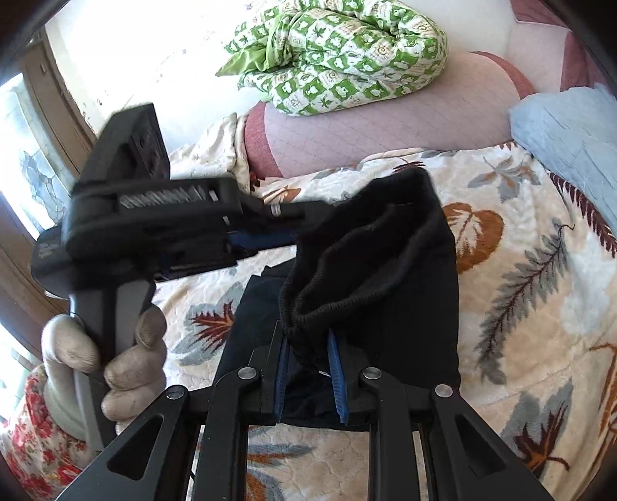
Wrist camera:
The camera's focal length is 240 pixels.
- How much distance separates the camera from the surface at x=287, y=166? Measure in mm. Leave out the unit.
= 529
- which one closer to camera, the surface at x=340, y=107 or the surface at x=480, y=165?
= surface at x=480, y=165
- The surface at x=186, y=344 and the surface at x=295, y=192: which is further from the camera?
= surface at x=295, y=192
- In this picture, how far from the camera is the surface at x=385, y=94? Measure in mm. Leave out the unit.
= 340
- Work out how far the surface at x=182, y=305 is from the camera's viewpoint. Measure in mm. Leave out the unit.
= 361
